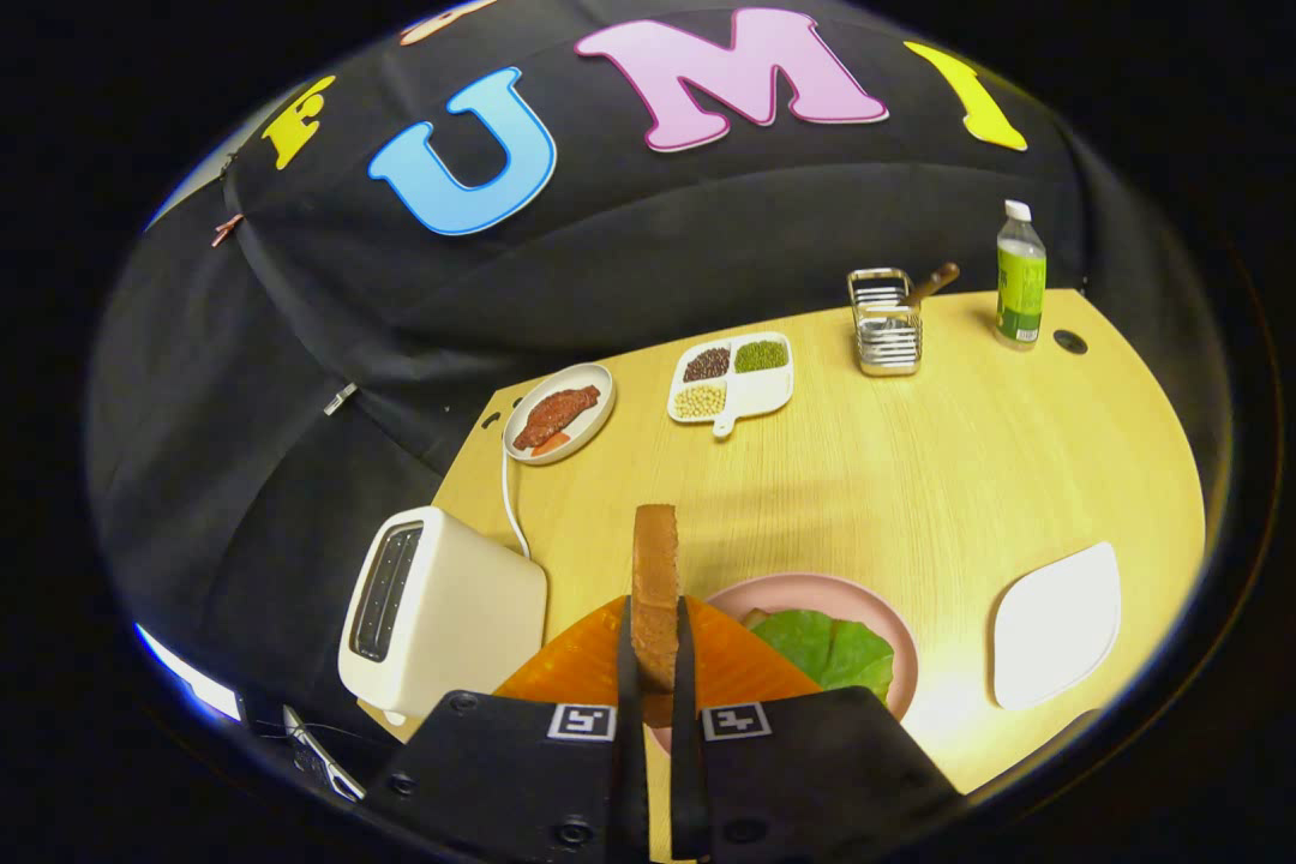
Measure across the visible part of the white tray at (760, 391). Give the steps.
Physical size ≈ 16.2 cm
Edges: (667, 398), (794, 377)
Apparent size = √((794 − 667)² + (398 − 377)²) = 129 px
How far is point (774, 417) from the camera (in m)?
0.428
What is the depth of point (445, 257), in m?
0.566
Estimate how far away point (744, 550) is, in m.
0.331
